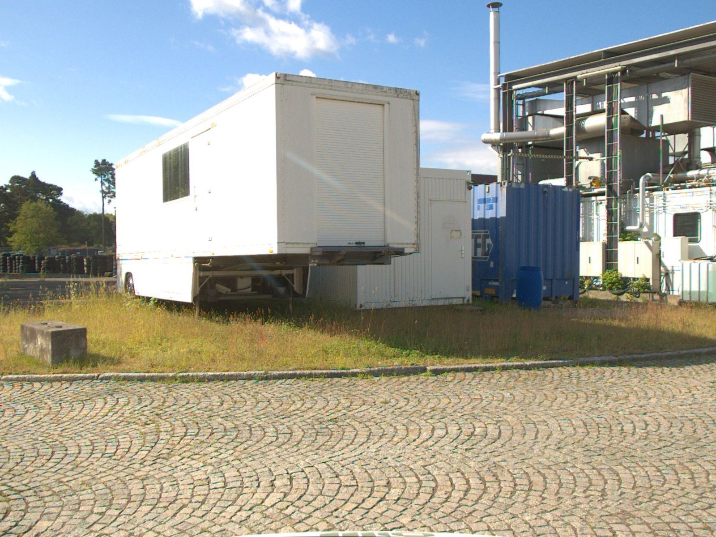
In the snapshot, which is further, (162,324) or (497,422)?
(162,324)

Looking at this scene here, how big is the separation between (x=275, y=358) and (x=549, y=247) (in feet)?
32.2

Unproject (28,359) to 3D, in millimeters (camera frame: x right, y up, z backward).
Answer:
(-4439, -1167, -9621)

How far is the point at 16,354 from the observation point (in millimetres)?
10099

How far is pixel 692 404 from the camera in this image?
733 cm

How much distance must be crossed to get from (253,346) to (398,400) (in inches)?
130

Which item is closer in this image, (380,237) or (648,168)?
(380,237)

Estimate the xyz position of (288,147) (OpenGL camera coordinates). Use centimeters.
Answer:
(-98, 162, -1017)

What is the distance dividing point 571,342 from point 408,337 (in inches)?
99.3

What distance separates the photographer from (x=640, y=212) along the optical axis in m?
21.2

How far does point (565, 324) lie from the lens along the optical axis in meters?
12.5

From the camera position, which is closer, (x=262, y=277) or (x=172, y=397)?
(x=172, y=397)

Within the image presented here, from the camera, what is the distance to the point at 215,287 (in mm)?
14152

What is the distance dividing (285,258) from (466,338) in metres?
3.03

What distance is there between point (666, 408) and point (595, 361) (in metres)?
2.73

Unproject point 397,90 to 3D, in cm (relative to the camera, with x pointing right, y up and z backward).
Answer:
(61, 262, -1116)

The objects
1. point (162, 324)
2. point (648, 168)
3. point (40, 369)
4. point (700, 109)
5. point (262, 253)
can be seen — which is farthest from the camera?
point (648, 168)

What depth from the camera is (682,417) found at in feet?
22.5

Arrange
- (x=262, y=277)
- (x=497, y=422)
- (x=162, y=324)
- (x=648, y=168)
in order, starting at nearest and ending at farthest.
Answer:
(x=497, y=422)
(x=162, y=324)
(x=262, y=277)
(x=648, y=168)

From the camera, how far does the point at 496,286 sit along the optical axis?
56.1ft

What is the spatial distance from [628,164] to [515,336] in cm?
1320

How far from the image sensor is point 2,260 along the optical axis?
1823 inches

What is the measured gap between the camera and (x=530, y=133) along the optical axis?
2402 cm
